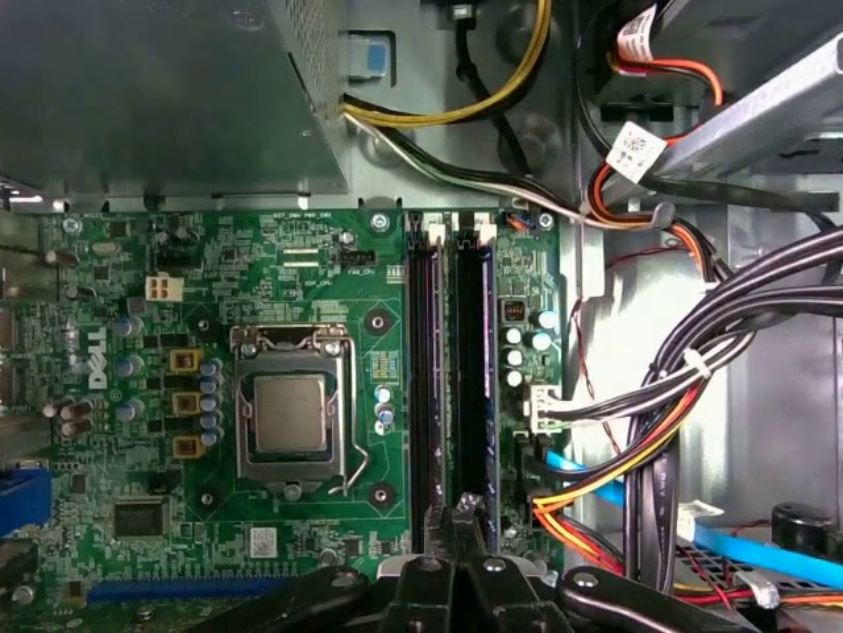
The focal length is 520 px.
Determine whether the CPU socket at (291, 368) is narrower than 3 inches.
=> yep
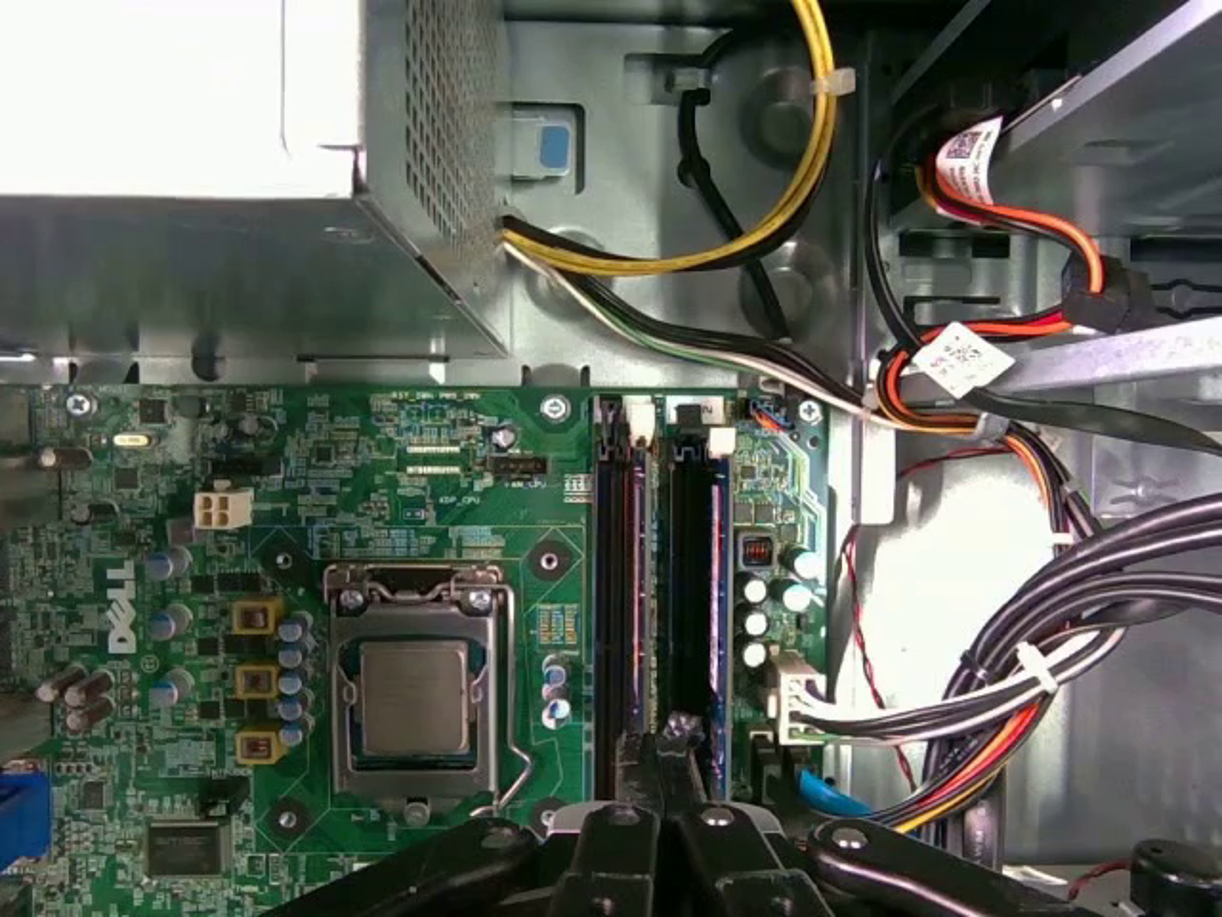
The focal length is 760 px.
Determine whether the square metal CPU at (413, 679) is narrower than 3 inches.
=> yep
